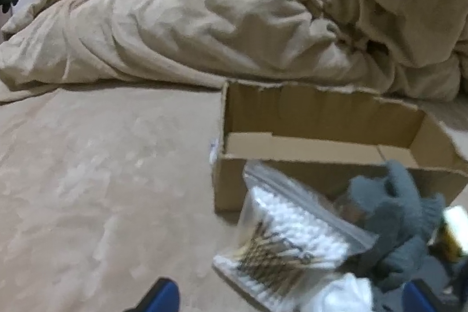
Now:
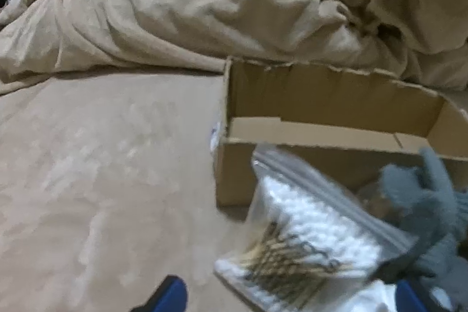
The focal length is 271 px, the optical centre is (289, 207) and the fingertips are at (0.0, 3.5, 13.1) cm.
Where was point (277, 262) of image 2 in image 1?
[262, 256]
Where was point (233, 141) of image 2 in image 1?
[228, 157]
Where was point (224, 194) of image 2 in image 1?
[221, 201]
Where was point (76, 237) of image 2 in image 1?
[91, 237]
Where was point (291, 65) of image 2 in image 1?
[281, 86]
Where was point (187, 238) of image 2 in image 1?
[189, 238]
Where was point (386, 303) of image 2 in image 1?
[356, 292]
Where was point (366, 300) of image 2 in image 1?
[338, 289]
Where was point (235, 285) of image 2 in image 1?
[229, 277]
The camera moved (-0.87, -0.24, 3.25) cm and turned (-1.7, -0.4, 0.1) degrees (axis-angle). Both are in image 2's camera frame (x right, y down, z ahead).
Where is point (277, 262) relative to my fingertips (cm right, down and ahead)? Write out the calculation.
Same point in image 1: (262, 256)
Lens distortion: small
With the camera's turn undone = (262, 256) rotated by (1.7, 0.4, -0.1) degrees = (264, 248)
Parallax in y = 248 - 262 = -14 px
Pixels from centre = 248 - 207 = 41 px
Depth = (focal length × move down - pixels from centre × move ahead) / parallax = (271 × (-0.24) - 41 × 3.25) / (-14) = (-65.04 - 133.25) / (-14) = -198.29 / (-14) = 14.2 cm
Right of the camera = (x - centre x) × depth / focal length = (277 - 289) × 14.2 / 271 = -0.6 cm
Down from the camera = (y - centre y) × depth / focal length = (262 - 207) × 14.2 / 271 = 2.9 cm
From the fingertips = (right, down, depth) - fingertips = (-0.6, 2.9, 14.2) - (0.0, 3.5, 13.1) = (-0.6, -0.6, 1.1) cm
Is that point where the fingertips would close? maybe
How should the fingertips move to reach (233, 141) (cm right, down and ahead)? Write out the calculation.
Same point in image 1: (228, 157)
Lens distortion: small
With the camera's turn undone = (228, 157) rotated by (1.7, 0.4, -0.1) degrees = (230, 149)
Parallax in y = 149 - 141 = 8 px, too small to triangulate
Depth by eye ≈ 14.6 cm
Right of the camera ≈ -3.1 cm
Down from the camera ≈ -3.7 cm
From the fingertips = (right, down, depth) - fingertips = (-3.1, -3.7, 14.6) - (0.0, 3.5, 13.1) = (-3.1, -7.2, 1.5) cm
Is that point where the fingertips would close? no
